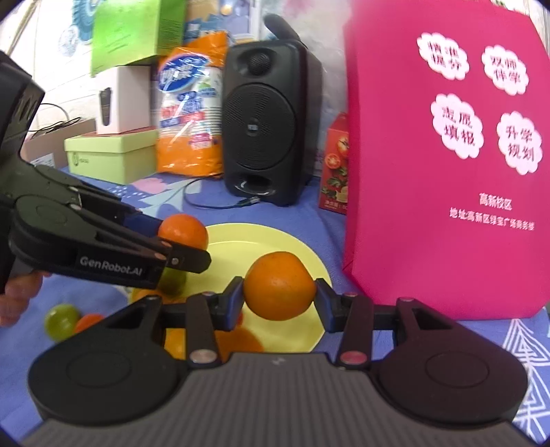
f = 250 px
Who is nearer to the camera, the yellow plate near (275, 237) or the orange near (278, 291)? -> orange
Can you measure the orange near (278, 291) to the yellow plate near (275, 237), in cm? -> 16.1
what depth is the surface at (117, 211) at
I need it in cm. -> 17.6
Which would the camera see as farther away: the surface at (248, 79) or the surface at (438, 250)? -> surface at (248, 79)
